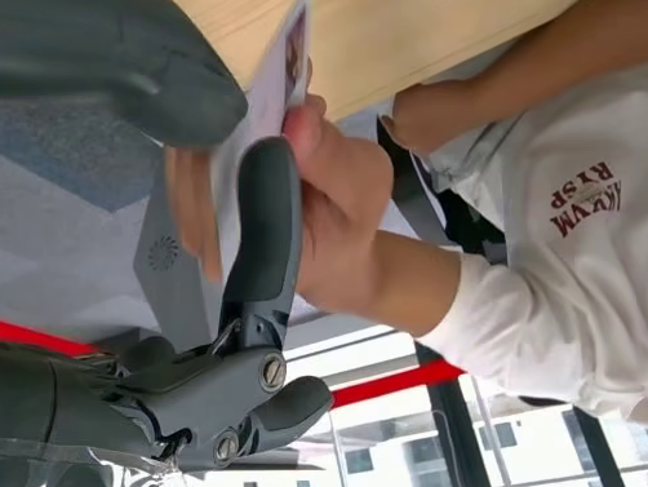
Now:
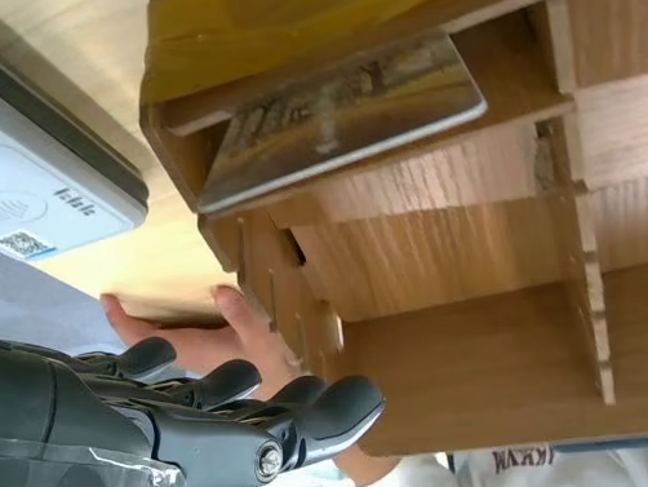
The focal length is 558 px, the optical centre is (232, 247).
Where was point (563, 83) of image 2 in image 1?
out of view
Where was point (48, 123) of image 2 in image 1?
out of view
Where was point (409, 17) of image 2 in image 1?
out of view
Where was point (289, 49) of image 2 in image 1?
out of view
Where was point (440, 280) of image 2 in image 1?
out of view
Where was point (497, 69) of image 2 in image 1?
out of view
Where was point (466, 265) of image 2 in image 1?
out of view
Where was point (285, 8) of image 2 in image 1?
out of view
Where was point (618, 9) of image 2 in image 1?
out of view
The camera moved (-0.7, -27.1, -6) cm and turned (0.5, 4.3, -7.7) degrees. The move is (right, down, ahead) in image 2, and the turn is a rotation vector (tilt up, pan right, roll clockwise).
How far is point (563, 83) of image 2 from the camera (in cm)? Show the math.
Match in image 1: out of view, so can't triangulate
Depth by eye ≈ 12.8 cm
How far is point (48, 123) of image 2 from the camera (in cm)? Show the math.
Match in image 1: out of view, so can't triangulate
Depth by eye ≈ 23.0 cm
